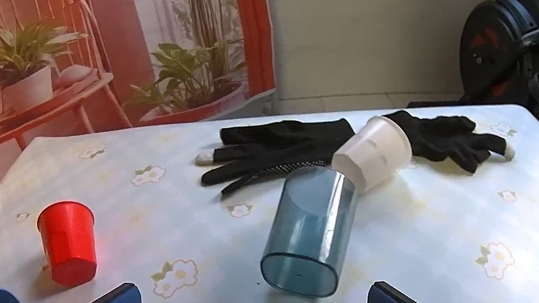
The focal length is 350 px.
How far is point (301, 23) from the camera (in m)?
1.185
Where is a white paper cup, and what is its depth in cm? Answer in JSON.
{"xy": [378, 152], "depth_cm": 32.8}
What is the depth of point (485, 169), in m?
0.358
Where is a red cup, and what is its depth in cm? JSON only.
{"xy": [64, 223], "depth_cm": 30.6}
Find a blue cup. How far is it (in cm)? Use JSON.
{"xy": [311, 230], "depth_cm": 26.0}
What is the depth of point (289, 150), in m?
0.408
